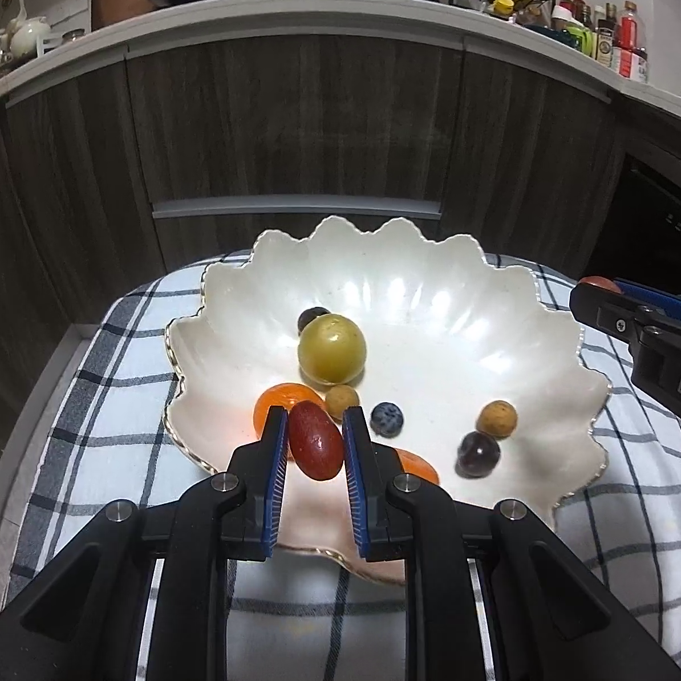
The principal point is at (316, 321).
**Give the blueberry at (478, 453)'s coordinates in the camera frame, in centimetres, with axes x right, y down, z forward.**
[9.8, 7.4, 18.3]

